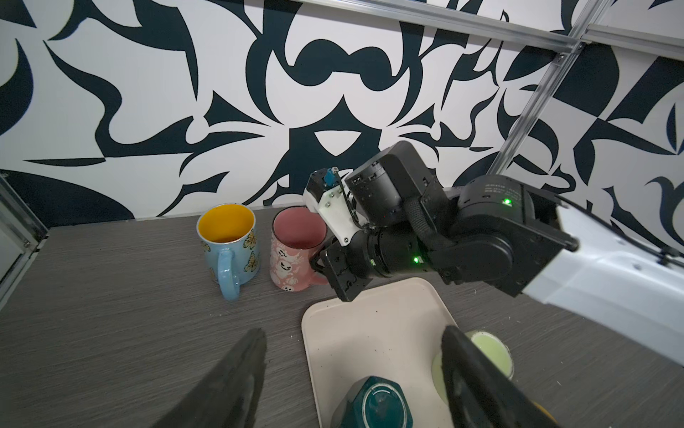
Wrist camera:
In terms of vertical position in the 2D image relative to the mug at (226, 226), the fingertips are further down.
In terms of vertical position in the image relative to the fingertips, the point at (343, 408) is further down.
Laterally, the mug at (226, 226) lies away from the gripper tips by 21.1 centimeters to the left.
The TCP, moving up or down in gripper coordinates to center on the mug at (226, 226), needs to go 12.9 centimeters down.
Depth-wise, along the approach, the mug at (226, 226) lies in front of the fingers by 29.5 centimeters.
